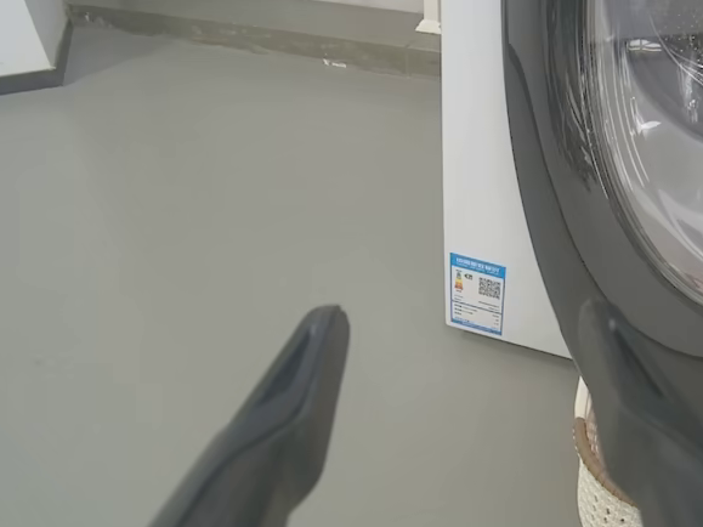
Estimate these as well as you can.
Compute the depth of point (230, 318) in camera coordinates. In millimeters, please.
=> 821 millimeters
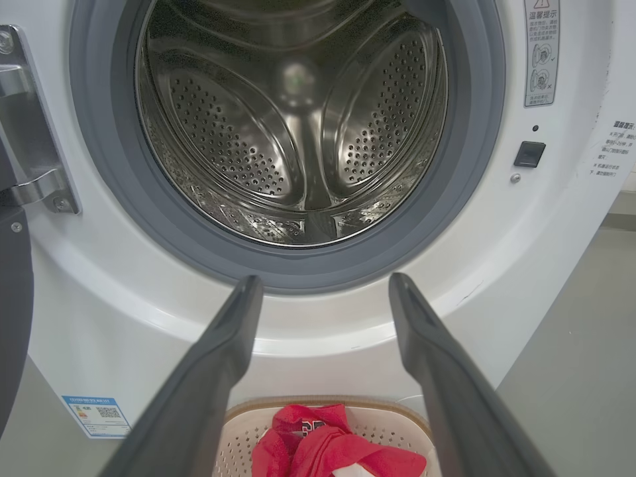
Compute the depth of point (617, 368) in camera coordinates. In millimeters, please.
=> 642 millimeters
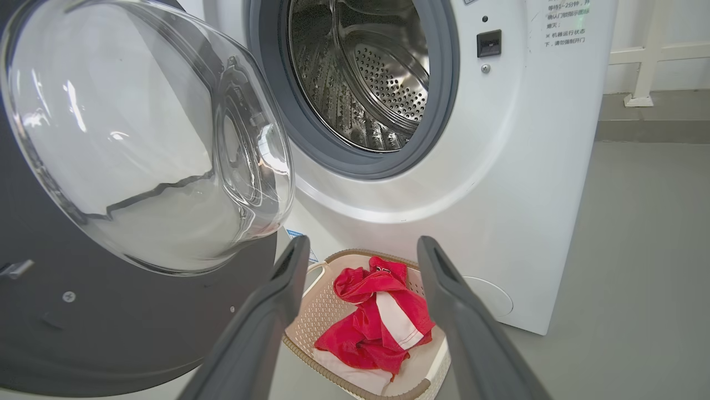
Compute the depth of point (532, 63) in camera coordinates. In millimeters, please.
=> 238 millimeters
